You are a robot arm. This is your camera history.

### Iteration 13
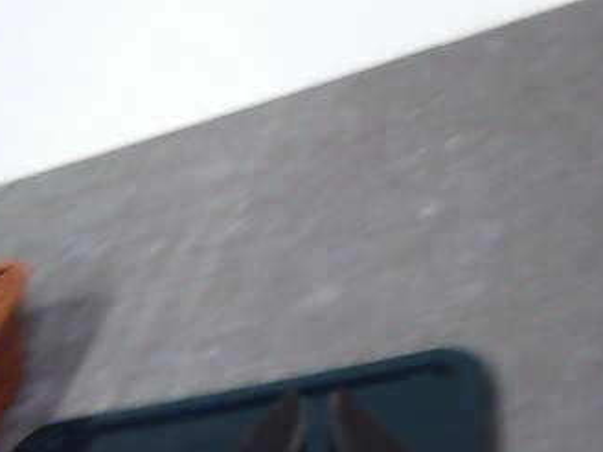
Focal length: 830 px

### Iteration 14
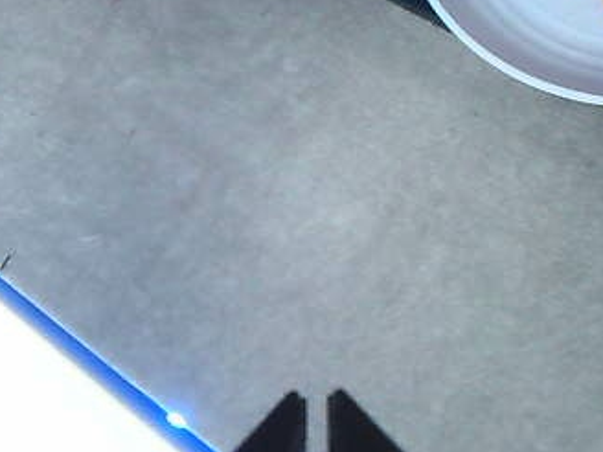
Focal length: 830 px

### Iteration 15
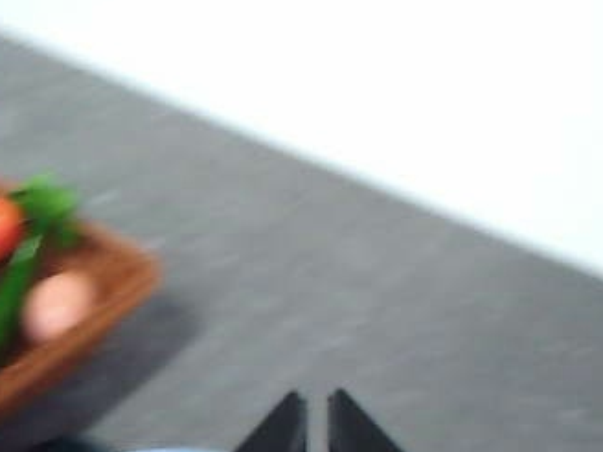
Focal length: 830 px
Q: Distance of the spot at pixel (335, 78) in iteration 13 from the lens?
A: 29.9 inches, roughly.
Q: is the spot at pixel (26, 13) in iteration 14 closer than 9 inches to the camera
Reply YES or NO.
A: NO
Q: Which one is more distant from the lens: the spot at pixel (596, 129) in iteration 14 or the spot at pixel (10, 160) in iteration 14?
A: The spot at pixel (10, 160) in iteration 14, it's more distant.
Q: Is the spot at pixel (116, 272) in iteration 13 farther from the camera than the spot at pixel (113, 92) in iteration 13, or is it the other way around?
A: The spot at pixel (113, 92) in iteration 13 lies farther out.
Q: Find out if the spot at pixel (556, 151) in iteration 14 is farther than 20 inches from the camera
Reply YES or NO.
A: NO
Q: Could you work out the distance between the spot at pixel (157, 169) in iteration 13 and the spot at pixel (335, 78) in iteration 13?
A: Close to 7.2 inches.
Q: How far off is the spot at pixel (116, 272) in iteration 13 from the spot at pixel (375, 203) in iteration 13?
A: That's roughly 8.0 inches.
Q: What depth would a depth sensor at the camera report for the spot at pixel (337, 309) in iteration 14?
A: About 13.2 inches.
